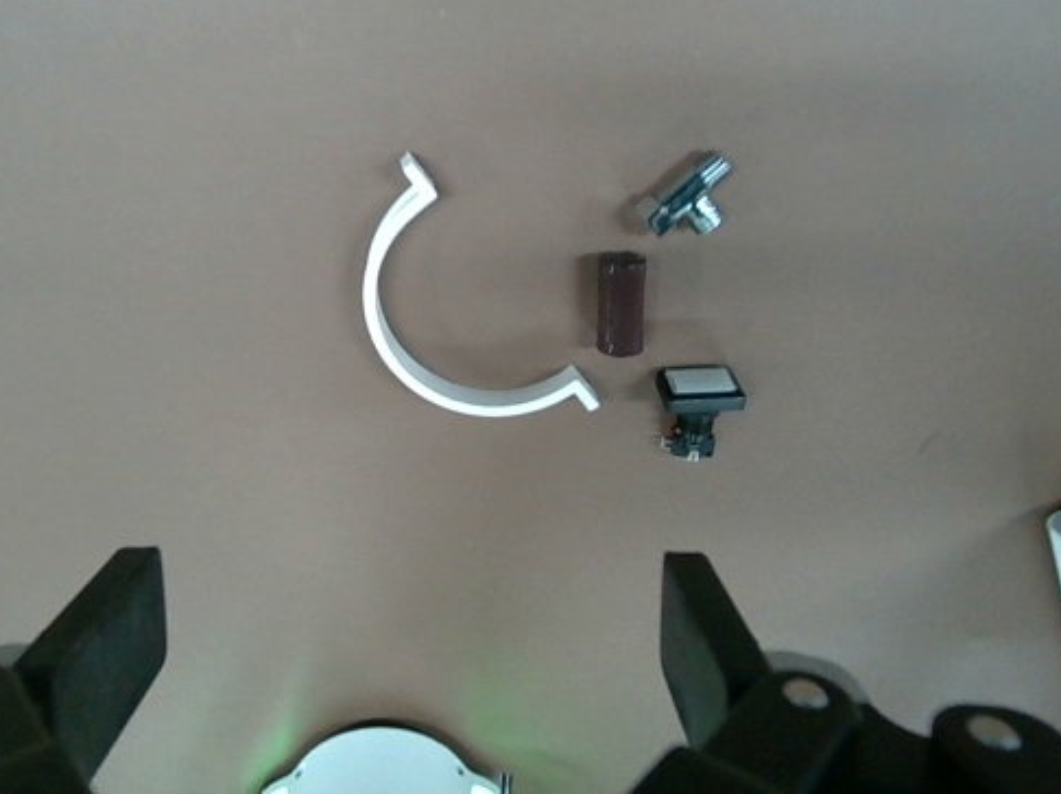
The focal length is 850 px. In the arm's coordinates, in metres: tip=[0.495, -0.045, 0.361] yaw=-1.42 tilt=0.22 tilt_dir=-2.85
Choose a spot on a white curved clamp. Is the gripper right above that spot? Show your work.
White curved clamp: at (383, 323)
Where the gripper would land: (427, 208)
Offset right in the picture ≈ -0.030 m
Offset up in the picture ≈ -0.072 m
Picture right, in the arm's axes = (cos(yaw), sin(yaw)) = (cos(-1.42), sin(-1.42)) = (0.150, -0.989)
Picture up, in the arm's axes = (-sin(yaw), cos(yaw)) = (0.989, 0.150)
Move = offset right × picture right + offset up × picture up = -0.030 × (0.150, -0.989) + (-0.072) × (0.989, 0.150) = (-0.076, 0.019) m
Target = tip + move = (0.495, -0.045) + (-0.076, 0.019) = (0.419, -0.026) m
Length of the move = √((-0.076)² + 0.019²) = 0.078 m
Lined up (within 0.02 m)? 0.078 ≥ 0.02, so no
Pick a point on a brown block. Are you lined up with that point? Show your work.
Brown block: at (616, 304)
Where the gripper would land: (427, 208)
Offset right in the picture ≈ 0.113 m
Offset up in the picture ≈ -0.061 m
Picture right, in the arm's axes = (cos(yaw), sin(yaw)) = (cos(-1.42), sin(-1.42)) = (0.150, -0.989)
Picture up, in the arm's axes = (-sin(yaw), cos(yaw)) = (0.989, 0.150)
Move = offset right × picture right + offset up × picture up = 0.113 × (0.150, -0.989) + (-0.061) × (0.989, 0.150) = (-0.043, -0.121) m
Target = tip + move = (0.495, -0.045) + (-0.043, -0.121) = (0.452, -0.166) m
Length of the move = √((-0.043)² + (-0.121)²) = 0.128 m
Lined up (within 0.02 m)? 0.128 ≥ 0.02, so no
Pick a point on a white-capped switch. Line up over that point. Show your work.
White-capped switch: at (699, 393)
Where the gripper would land: (427, 208)
Offset right in the picture ≈ 0.167 m
Offset up in the picture ≈ -0.120 m
Picture right, in the arm's axes = (cos(yaw), sin(yaw)) = (cos(-1.42), sin(-1.42)) = (0.150, -0.989)
Picture up, in the arm's axes = (-sin(yaw), cos(yaw)) = (0.989, 0.150)
Move = offset right × picture right + offset up × picture up = 0.167 × (0.150, -0.989) + (-0.120) × (0.989, 0.150) = (-0.094, -0.183) m
Target = tip + move = (0.495, -0.045) + (-0.094, -0.183) = (0.401, -0.228) m
Length of the move = √((-0.094)² + (-0.183)²) = 0.206 m
Lined up before the move (within 0.02 m)? 0.206 ≥ 0.02, so no
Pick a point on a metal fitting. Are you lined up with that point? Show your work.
Metal fitting: at (693, 195)
Where the gripper would land: (427, 208)
Offset right in the picture ≈ 0.157 m
Offset up in the picture ≈ 0.004 m
Picture right, in the arm's axes = (cos(yaw), sin(yaw)) = (cos(-1.42), sin(-1.42)) = (0.150, -0.989)
Picture up, in the arm's axes = (-sin(yaw), cos(yaw)) = (0.989, 0.150)
Move = offset right × picture right + offset up × picture up = 0.157 × (0.150, -0.989) + 0.004 × (0.989, 0.150) = (0.028, -0.155) m
Target = tip + move = (0.495, -0.045) + (0.028, -0.155) = (0.523, -0.200) m
Length of the move = √(0.028² + (-0.155)²) = 0.158 m
Lined up (within 0.02 m)? 0.158 ≥ 0.02, so no
